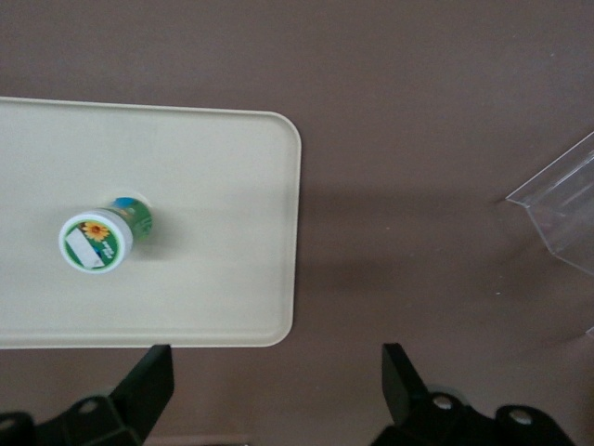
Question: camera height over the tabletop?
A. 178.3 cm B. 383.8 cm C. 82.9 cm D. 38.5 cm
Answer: D. 38.5 cm

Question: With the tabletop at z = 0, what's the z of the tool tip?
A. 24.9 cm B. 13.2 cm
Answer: A. 24.9 cm

